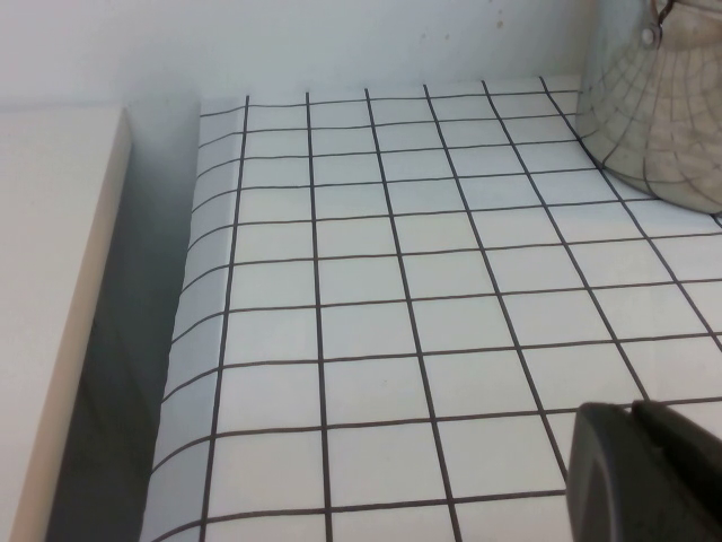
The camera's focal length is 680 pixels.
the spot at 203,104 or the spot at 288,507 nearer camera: the spot at 288,507
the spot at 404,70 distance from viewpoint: 23 inches
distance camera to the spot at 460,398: 13 inches
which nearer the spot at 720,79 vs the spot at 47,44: the spot at 720,79
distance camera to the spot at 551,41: 23 inches
